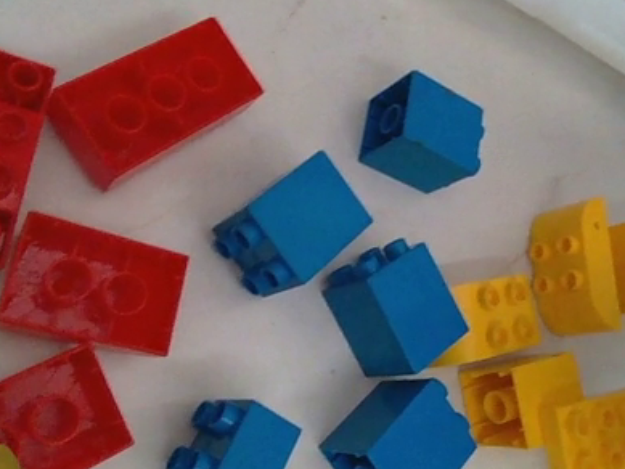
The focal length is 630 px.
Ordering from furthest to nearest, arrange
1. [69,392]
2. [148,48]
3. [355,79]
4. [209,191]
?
[355,79], [209,191], [148,48], [69,392]

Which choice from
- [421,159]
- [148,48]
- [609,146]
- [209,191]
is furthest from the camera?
[609,146]

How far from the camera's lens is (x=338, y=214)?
0.217 meters

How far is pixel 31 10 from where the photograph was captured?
21.2 centimetres

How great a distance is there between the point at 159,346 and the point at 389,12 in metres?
0.193

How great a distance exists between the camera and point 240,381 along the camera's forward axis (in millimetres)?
220

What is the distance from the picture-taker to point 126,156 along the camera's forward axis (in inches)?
7.72

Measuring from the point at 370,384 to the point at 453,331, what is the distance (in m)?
0.040

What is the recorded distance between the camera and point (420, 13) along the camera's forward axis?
30.6 centimetres

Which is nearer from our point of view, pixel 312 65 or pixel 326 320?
pixel 326 320

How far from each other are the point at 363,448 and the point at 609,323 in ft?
0.456

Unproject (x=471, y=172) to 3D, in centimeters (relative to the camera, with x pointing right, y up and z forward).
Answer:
(6.5, 2.5, 25.6)

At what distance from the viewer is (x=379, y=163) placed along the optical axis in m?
0.263

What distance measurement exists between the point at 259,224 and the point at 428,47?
0.498 ft

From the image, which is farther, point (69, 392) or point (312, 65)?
point (312, 65)

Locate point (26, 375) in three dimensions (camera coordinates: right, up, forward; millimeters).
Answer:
(-76, -38, 169)

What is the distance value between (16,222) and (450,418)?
0.518 feet

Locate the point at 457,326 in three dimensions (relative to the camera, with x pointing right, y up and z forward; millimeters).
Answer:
(54, -34, 233)

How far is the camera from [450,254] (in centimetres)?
28.2

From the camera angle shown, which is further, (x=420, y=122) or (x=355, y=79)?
(x=355, y=79)

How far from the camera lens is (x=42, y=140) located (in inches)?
8.04

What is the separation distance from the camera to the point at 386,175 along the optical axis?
10.73 inches

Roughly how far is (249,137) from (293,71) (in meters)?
0.038
